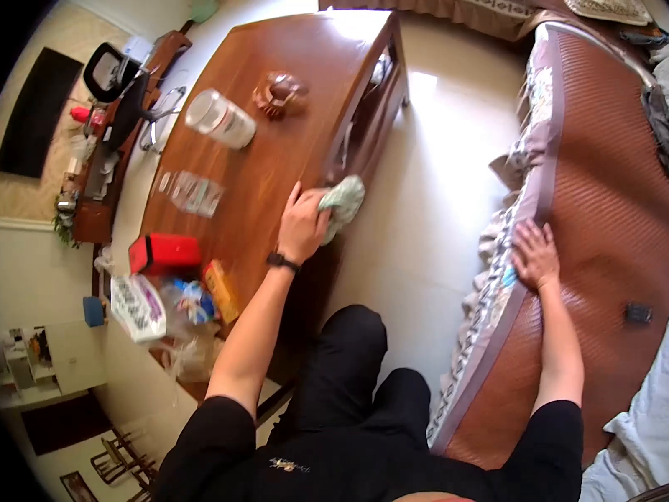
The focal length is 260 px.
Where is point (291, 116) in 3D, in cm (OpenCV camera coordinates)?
(-10.4, -30.3, 52.2)

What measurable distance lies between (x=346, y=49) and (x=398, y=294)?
2.646 ft

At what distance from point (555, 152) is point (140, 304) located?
3.199 feet

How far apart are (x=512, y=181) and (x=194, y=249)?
90.3 centimetres

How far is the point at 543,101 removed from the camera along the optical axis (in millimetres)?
443

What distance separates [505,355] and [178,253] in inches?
31.28

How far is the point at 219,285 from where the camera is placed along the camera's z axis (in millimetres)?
533

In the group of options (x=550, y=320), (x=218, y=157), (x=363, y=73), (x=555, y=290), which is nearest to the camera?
(x=550, y=320)

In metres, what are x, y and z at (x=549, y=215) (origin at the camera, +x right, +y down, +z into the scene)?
(0.503, -0.087, 0.445)

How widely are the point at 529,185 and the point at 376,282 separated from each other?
0.61 meters

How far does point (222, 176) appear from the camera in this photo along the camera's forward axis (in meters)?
0.58

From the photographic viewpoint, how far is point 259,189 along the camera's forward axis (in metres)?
0.54

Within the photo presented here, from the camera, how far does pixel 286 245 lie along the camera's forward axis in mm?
467

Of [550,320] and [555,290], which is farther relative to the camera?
[555,290]

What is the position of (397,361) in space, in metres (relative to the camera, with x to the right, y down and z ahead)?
(0.225, 0.407, 0.863)

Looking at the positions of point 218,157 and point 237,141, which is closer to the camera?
point 237,141

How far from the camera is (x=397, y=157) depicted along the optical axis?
94.6 cm

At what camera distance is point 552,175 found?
42.8 cm

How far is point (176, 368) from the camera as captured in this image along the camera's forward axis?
445 millimetres

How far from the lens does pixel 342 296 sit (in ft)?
2.83

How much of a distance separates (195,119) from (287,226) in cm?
29.8

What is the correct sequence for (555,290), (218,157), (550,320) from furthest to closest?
(218,157)
(555,290)
(550,320)
